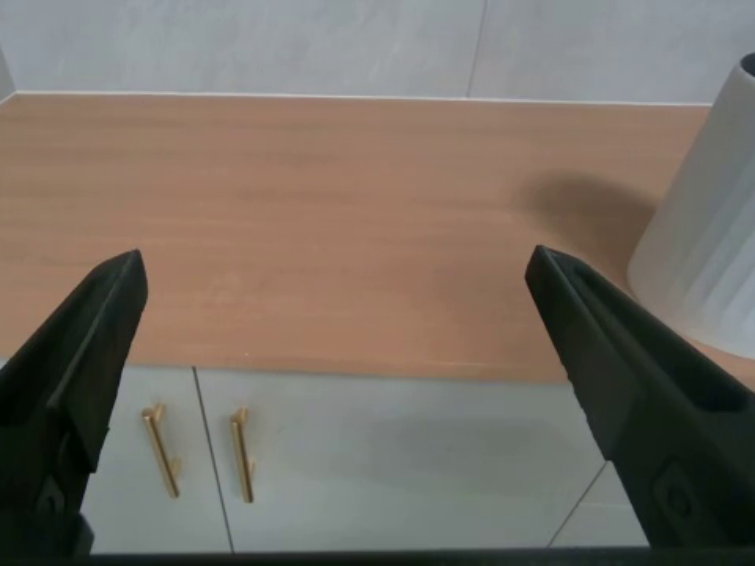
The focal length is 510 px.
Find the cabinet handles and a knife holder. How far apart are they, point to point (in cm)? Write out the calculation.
Cabinet handles: at (162, 455), depth ≈ 50.8 cm
Knife holder: at (729, 220), depth ≈ 38.6 cm
Difference in the image plane ≈ 51.3 cm
Depth difference = 50.8 − 38.6 = 12.2 cm
Total distance = √(difference in the image plane² + depth difference²) = √(51.3² + 12.2²) = 52.7 cm
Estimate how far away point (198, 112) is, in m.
0.836
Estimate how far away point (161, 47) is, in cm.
85.0
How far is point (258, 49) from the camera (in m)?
0.845
